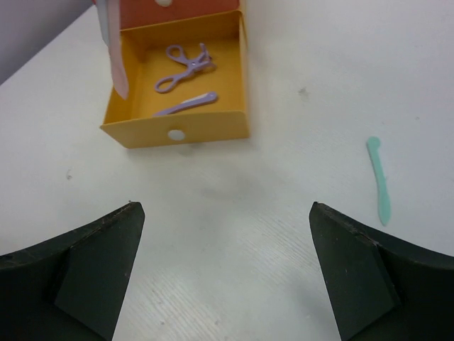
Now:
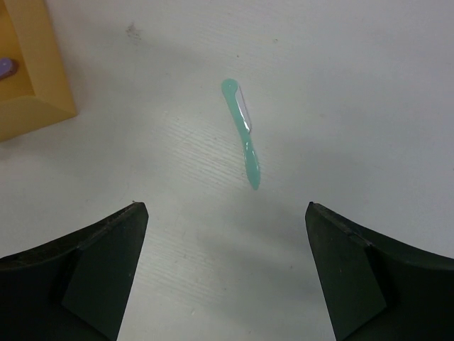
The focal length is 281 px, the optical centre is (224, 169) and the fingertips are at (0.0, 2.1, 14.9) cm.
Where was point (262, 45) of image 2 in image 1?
[405, 119]
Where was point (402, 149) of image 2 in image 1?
out of view
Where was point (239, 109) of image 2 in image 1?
[379, 160]
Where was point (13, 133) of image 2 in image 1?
[201, 138]
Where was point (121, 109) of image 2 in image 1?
[282, 140]
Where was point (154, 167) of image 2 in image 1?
[299, 186]
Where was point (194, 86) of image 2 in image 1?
[343, 136]
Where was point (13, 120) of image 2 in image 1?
[214, 126]
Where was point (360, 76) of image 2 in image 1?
out of view
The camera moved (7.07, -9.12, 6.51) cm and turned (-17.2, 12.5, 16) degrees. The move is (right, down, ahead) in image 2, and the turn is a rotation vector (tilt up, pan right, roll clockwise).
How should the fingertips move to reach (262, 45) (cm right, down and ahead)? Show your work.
In image 1: (405, 119)
Lens distortion: small
With the camera's turn undone = (405, 119) rotated by (17.2, -12.5, -16) degrees = (313, -7)
Parallax in y = -7 - 45 = -52 px
Pixels from centre = -7 - 169 = -176 px
Depth = (focal length * move down - pixels from centre * move ahead) / parallax = (281 * (-9.12) - (-176) * 6.51) / (-52) = (-2562.72 - (-1145.76)) / (-52) = -1416.96 / (-52) = 27.2 cm
Right of the camera = (x - centre x) * depth / focal length = (262 - 224) * 27.2 / 281 = 3.7 cm
Down from the camera = (y - centre y) * depth / focal length = (45 - 169) * 27.2 / 281 = -12.0 cm
From the fingertips = (right, down, depth) - fingertips = (3.7, -12.0, 27.2) - (0.0, 2.1, 14.9) = (3.7, -14.1, 12.3) cm
If I closed now, would that point be between the fingertips? no
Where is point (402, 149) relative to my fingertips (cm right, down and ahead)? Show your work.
In image 1: out of view, so can't triangulate
Estimated depth: about 25.1 cm
Right of the camera: about 16.1 cm
Down from the camera: about -1.8 cm
From the fingertips = (right, down, depth) - fingertips = (16.1, -1.8, 25.1) - (0.0, 2.1, 14.9) = (16.1, -3.9, 10.2) cm
If I closed now, would that point be between the fingertips? no
